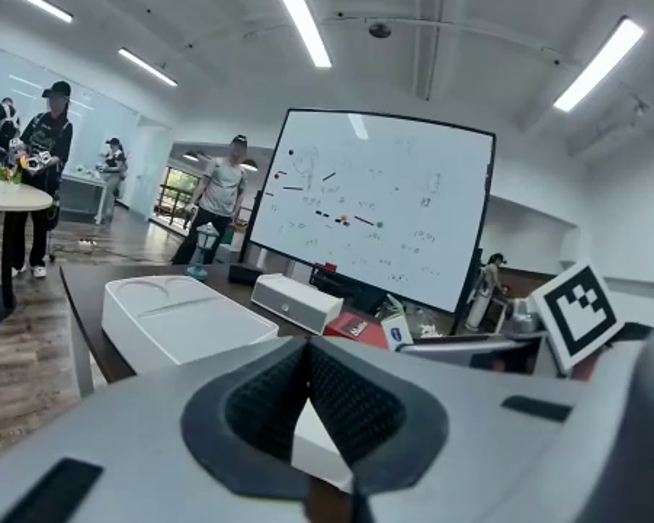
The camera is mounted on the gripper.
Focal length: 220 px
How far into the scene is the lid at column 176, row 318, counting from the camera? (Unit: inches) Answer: 11.4 in.
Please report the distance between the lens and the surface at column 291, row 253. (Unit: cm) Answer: 118.3 cm.
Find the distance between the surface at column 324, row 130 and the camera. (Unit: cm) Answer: 110.3 cm.
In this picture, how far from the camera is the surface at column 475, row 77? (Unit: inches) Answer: 79.2 in.
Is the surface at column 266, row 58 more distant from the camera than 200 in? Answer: No.
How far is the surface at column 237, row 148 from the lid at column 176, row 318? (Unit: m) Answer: 2.208 m.
